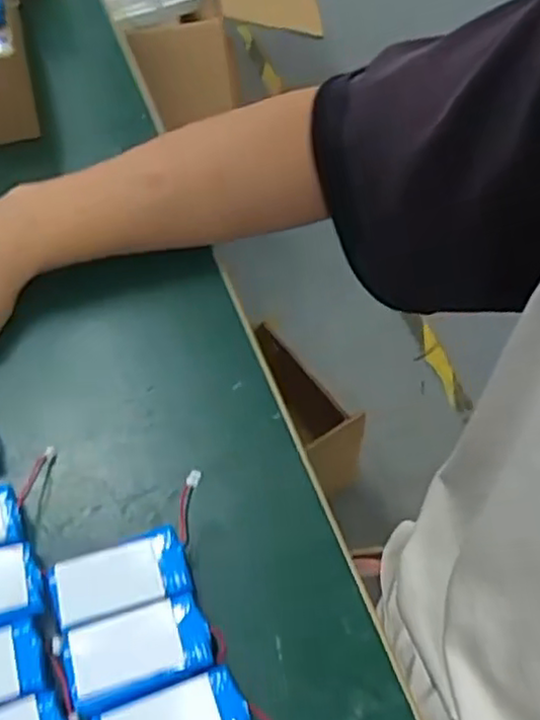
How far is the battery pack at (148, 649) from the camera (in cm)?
32.1
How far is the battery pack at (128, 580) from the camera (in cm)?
34.0
